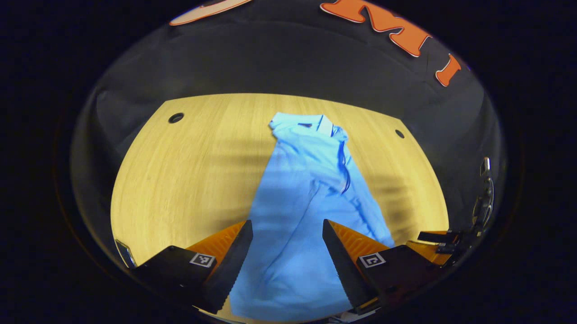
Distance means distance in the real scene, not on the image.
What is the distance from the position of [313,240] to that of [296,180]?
13.0cm

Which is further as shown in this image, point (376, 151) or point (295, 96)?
point (295, 96)

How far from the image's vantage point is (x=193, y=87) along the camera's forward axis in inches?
14.39

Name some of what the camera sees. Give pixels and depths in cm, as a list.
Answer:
- light blue polo shirt (306, 189): 26.3 cm
- wooden table (189, 166): 26.2 cm

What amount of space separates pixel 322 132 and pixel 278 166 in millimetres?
165

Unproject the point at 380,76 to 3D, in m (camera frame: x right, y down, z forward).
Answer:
(0.323, -0.355, 0.330)

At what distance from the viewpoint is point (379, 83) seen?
1.184ft

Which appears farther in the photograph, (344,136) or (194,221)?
(344,136)

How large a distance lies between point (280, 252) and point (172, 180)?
26.7cm

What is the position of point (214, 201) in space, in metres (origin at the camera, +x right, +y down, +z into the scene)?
(-0.133, 0.072, 0.228)

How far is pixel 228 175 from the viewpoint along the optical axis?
0.864 ft

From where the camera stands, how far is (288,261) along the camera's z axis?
0.186 m

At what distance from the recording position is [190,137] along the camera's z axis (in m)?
0.314

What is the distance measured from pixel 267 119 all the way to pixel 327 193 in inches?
10.53

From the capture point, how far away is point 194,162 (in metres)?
0.270

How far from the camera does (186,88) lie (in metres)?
0.357

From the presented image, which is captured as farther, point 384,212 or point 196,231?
point 384,212

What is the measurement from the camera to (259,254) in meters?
0.187
